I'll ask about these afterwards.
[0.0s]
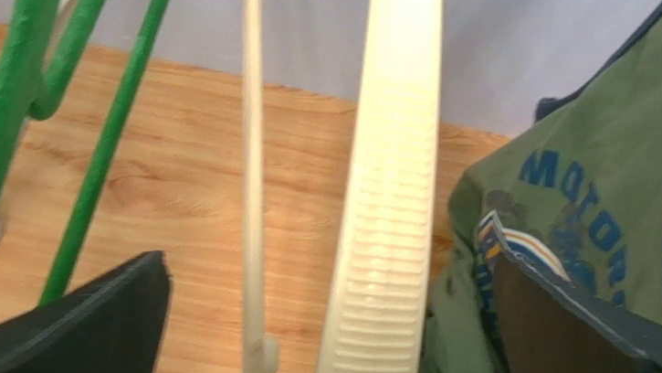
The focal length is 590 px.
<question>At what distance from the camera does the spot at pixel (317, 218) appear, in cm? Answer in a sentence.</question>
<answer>The camera sees the spot at pixel (317, 218) at a depth of 59 centimeters.</answer>
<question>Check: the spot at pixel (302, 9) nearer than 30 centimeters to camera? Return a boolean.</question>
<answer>False</answer>
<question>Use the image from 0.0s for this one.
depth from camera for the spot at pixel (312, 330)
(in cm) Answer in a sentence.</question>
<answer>The distance between the camera and the spot at pixel (312, 330) comes out to 54 centimeters.</answer>
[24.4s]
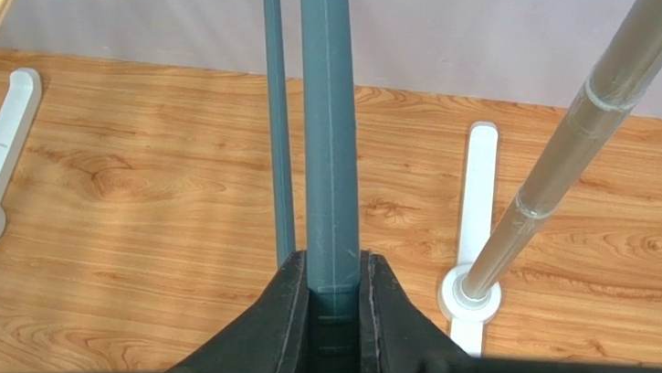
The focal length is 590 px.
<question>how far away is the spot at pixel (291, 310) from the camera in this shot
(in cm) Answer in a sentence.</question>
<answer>The spot at pixel (291, 310) lies at roughly 10 centimeters from the camera.</answer>
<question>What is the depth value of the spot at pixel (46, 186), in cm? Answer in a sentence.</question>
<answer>Relative to the camera, the spot at pixel (46, 186) sits at a depth of 65 centimeters.</answer>
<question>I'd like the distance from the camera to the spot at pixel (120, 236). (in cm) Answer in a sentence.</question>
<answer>Measured from the camera, the spot at pixel (120, 236) is 62 centimeters away.</answer>
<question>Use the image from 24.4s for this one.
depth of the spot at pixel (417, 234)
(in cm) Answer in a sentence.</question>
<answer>The distance from the camera to the spot at pixel (417, 234) is 61 centimeters.</answer>
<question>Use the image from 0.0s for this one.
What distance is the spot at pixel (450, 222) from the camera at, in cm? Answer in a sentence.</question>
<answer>From the lens, the spot at pixel (450, 222) is about 58 centimeters away.</answer>
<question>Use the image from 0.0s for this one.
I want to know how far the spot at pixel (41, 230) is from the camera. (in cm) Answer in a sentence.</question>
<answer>The z-distance from the camera to the spot at pixel (41, 230) is 53 centimeters.</answer>
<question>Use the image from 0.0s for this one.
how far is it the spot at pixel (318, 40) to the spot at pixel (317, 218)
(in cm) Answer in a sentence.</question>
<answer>The distance from the spot at pixel (318, 40) to the spot at pixel (317, 218) is 17 centimeters.</answer>
